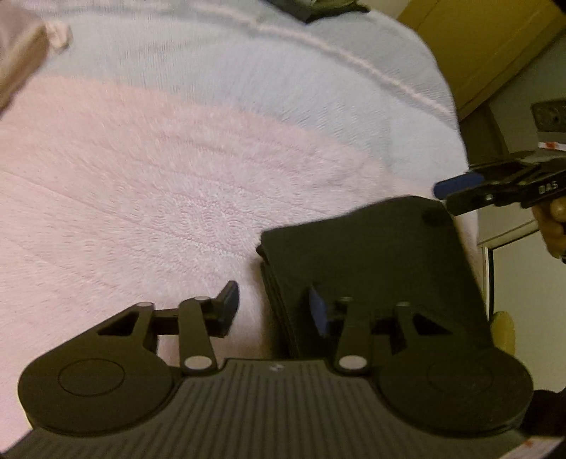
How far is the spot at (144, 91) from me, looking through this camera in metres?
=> 0.260 metres
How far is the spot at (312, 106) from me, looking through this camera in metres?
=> 0.322 metres
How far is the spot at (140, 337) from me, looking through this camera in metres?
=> 0.069 metres
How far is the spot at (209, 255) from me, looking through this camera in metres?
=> 0.224 metres
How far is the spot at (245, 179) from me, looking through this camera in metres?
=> 0.259 metres
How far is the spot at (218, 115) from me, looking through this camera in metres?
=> 0.276 metres
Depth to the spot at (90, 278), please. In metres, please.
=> 0.185 metres
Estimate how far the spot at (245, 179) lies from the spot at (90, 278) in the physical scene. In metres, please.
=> 0.181 metres
